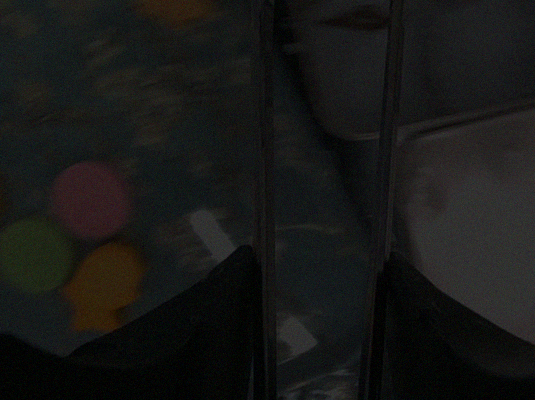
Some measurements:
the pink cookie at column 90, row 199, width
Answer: 4.6 cm
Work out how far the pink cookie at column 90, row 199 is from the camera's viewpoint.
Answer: 27.8 cm
